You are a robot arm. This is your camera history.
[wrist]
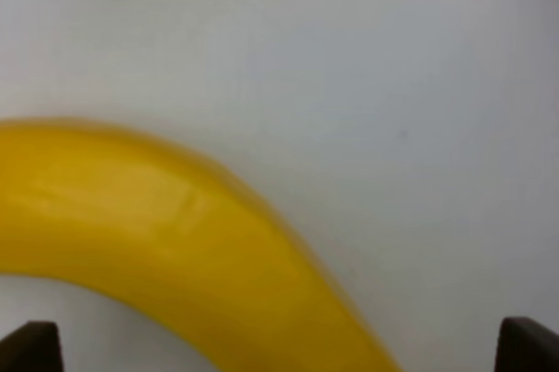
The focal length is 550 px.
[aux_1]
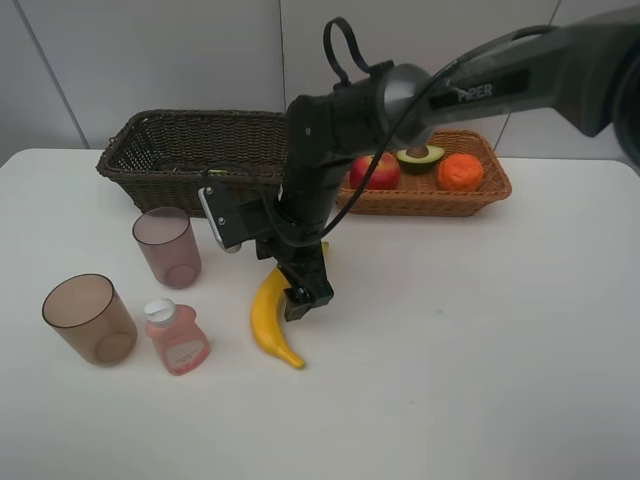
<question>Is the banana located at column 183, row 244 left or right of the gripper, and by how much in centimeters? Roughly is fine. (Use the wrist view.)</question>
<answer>2 cm left</answer>
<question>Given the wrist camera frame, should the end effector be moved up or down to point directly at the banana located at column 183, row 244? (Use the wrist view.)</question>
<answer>Up</answer>
